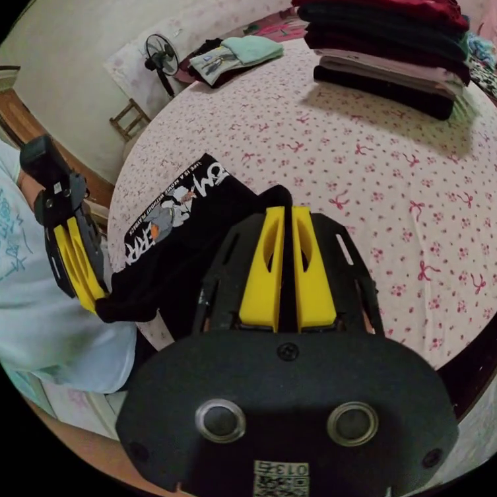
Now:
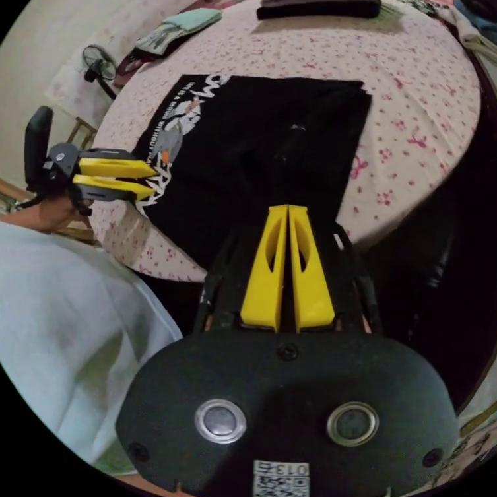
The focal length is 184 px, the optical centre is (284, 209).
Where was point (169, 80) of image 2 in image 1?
[206, 130]
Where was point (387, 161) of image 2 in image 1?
hidden
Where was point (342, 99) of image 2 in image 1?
hidden
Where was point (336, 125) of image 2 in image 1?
hidden
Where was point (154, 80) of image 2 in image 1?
[196, 115]
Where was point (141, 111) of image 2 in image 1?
[173, 155]
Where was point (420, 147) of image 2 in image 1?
hidden
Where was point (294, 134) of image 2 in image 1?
hidden
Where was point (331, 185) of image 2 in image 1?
hidden
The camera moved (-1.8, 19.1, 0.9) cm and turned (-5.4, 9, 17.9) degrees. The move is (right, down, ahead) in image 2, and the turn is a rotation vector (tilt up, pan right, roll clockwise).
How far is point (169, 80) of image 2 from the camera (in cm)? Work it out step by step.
Match in image 1: (206, 130)
Lens distortion: too large to triangulate
Depth by eye ≈ 38.0 cm
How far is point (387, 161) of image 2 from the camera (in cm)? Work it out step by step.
Match in image 1: hidden, so can't triangulate
Depth by eye ≈ 17.6 cm
